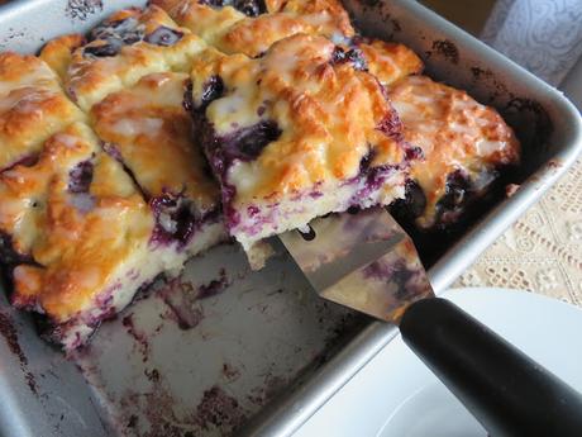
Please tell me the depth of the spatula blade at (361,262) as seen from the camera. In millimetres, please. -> 313 millimetres
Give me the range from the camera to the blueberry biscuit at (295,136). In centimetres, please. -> 30.5 centimetres
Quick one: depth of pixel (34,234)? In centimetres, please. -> 31.0 centimetres
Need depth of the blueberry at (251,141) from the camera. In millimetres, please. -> 308 millimetres
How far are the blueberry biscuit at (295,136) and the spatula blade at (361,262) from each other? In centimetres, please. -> 4.6 centimetres
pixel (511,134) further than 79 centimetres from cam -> no
